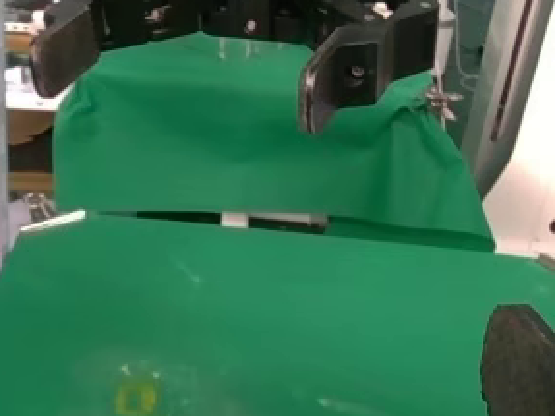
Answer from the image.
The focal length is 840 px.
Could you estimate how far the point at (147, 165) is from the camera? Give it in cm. 137.5
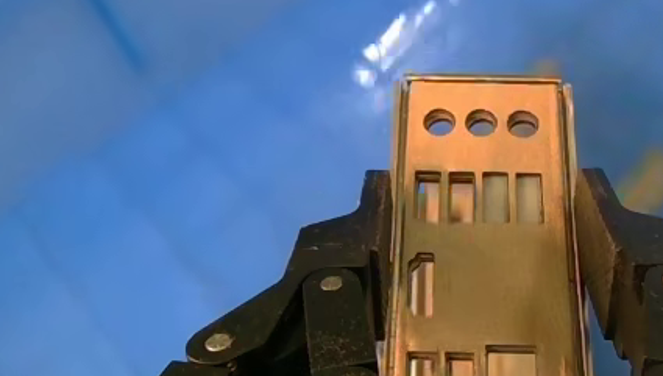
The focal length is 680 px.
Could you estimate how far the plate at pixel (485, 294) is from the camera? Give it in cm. 15.1
